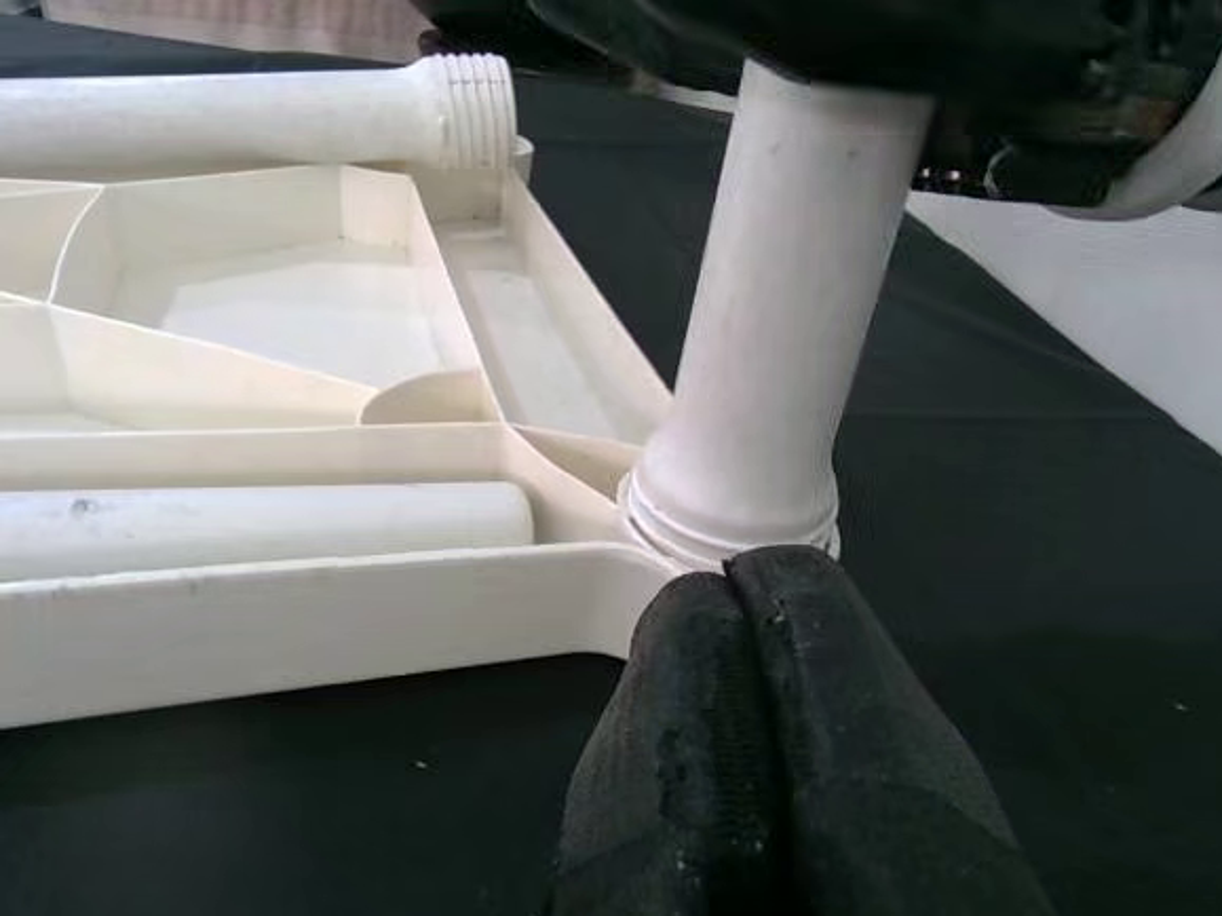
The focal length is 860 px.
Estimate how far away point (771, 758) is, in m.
0.066
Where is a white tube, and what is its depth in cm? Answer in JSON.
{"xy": [733, 475], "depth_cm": 18.4}
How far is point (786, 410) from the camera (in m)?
0.176
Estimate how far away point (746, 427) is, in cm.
17.8
